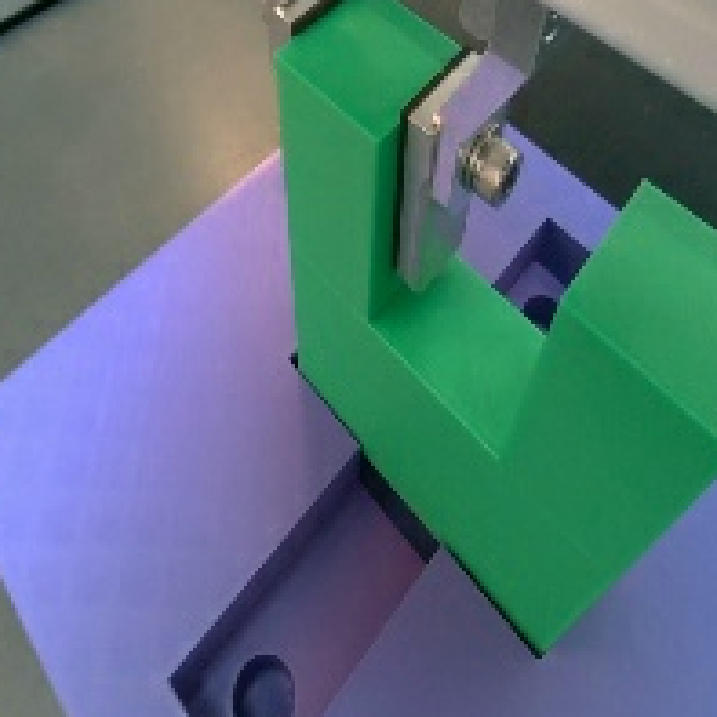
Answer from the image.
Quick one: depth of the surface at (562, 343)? about 0.102 m
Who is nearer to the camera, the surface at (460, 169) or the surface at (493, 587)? the surface at (460, 169)
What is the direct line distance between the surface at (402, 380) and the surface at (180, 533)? about 0.077 m
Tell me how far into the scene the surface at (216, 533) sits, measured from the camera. about 0.172 m
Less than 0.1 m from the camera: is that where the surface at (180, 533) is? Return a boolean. false
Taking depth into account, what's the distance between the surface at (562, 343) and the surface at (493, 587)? about 0.086 m
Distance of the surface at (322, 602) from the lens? about 0.184 m
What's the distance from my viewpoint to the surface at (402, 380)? about 0.151 m
